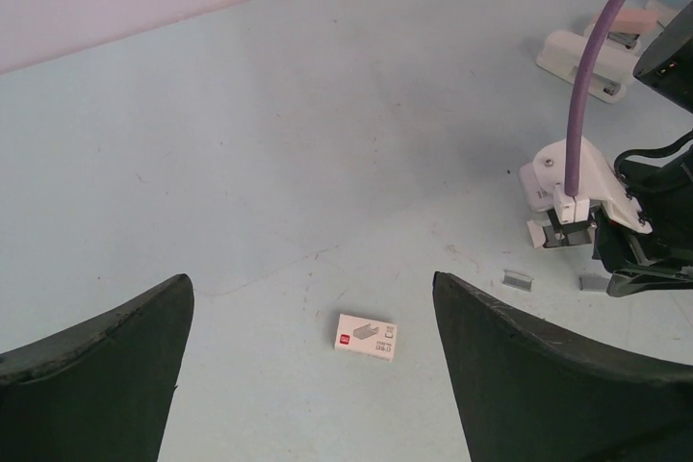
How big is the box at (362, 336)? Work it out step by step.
True span ~ 5.4 cm
Edges: (336, 331), (395, 343)
Span in the image = sqrt((395 - 336)**2 + (343 - 331)**2) = 60 px
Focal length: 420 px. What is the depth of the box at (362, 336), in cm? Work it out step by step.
Distance from the camera = focal length * true span / span in the image = 420 * 5.4 / 60 = 37.8 cm
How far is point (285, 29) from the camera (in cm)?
55.6
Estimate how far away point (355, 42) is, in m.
0.539
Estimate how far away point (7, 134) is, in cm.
51.9
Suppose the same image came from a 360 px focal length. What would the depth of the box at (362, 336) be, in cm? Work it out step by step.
Distance from the camera = focal length * true span / span in the image = 360 * 5.4 / 60 = 32.4 cm
